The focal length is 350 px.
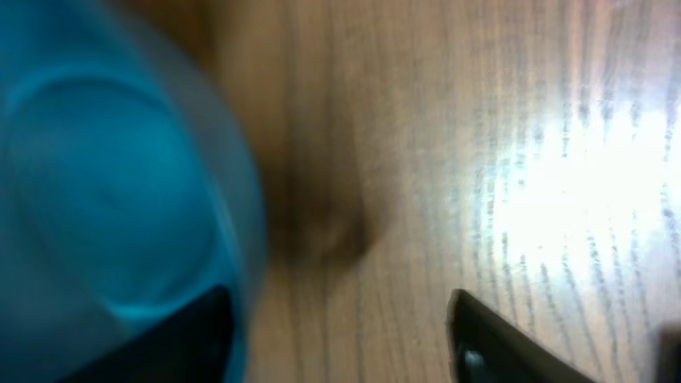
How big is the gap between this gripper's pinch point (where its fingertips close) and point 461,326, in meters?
0.03

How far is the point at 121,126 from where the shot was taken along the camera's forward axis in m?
0.13

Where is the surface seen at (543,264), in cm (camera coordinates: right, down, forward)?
(7.6, 2.7, 12.6)

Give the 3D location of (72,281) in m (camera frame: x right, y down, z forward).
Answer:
(-0.114, 0.039, 0.147)

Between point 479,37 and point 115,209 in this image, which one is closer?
point 479,37

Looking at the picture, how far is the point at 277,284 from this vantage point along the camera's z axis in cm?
14.2

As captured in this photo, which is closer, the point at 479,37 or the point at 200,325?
the point at 200,325

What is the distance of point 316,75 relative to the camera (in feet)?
0.39

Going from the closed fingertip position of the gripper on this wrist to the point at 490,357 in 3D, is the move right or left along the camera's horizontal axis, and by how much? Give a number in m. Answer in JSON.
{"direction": "right", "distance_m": 0.029}

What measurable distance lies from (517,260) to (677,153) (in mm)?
59

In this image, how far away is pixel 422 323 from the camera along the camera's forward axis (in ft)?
0.46

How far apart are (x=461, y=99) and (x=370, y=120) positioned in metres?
0.03

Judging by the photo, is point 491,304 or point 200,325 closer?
point 200,325

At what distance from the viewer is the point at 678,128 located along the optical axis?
0.356 feet

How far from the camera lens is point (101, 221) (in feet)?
0.46

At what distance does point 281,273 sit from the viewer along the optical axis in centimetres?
14.0

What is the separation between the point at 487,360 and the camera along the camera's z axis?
0.215 feet

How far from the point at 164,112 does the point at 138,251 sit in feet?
0.19

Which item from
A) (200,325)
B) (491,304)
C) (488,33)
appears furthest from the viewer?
(491,304)

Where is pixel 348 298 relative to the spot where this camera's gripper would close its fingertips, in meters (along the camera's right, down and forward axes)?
(0.005, 0.009, 0.045)

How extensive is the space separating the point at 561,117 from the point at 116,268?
0.585 feet

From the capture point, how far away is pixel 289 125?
0.12 metres

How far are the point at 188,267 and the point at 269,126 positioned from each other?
6.6 cm

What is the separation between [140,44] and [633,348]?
21.2 centimetres

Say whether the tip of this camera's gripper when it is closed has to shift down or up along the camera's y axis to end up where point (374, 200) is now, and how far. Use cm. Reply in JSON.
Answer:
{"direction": "up", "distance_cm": 3.1}

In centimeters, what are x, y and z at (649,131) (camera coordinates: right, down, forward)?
(10.0, -1.9, 11.0)

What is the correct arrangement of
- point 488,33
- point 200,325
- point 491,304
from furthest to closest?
point 491,304 → point 488,33 → point 200,325
